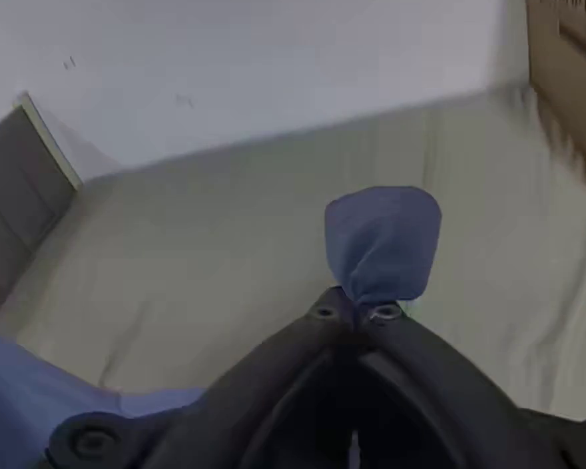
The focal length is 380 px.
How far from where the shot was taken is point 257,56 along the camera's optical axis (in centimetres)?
84.8

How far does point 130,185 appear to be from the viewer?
1.101 metres

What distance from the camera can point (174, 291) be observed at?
2.383 feet

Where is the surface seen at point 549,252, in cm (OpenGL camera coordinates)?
(37.7, -4.8, -48.4)

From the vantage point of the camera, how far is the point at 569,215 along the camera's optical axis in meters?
0.502

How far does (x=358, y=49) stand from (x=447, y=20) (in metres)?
0.222

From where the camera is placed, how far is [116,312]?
2.423 feet

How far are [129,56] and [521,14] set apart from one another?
1.019 metres

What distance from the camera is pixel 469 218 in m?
0.587

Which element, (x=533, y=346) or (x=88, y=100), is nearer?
(x=533, y=346)

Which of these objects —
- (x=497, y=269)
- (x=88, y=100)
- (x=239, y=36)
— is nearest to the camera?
(x=497, y=269)

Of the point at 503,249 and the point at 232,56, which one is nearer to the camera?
the point at 503,249

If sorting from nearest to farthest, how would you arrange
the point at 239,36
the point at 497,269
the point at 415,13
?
the point at 497,269
the point at 415,13
the point at 239,36

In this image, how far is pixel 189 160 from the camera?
3.519 feet

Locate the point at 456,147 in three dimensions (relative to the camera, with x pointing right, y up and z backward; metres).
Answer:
(0.335, 0.170, -0.711)

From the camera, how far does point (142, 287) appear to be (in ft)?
2.502

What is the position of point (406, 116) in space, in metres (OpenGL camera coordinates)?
(0.273, 0.281, -0.850)

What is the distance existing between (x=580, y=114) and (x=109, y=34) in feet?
3.741

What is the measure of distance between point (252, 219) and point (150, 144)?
0.530 m

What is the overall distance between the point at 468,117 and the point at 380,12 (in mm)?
317

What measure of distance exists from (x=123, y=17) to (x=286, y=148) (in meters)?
0.555

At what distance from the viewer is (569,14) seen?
0.456m

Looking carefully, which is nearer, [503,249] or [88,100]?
[503,249]
